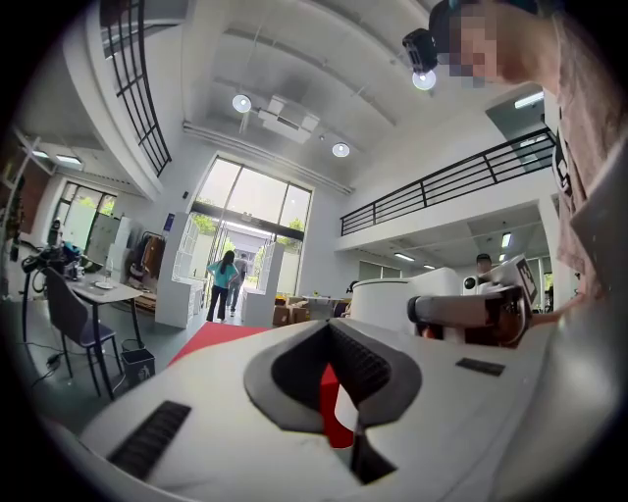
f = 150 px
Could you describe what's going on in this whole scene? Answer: A fisheye view looks past dark gripper jaws over a pale surface into a bright, high-ceilinged room with black-railed balconies. Someone leans in close on the right, while other people stand near a tall glass entrance in the background. A desk with a chair sits off to the left.
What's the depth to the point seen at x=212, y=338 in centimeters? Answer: Looks like 57 cm.
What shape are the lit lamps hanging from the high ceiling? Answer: Round
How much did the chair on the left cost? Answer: Can't tell from the photo.
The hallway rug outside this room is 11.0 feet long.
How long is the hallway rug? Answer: The hallway rug is 11.0 feet long.
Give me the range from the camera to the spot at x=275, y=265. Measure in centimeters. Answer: About 311 cm.
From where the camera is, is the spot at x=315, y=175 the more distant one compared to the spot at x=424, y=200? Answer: Yes
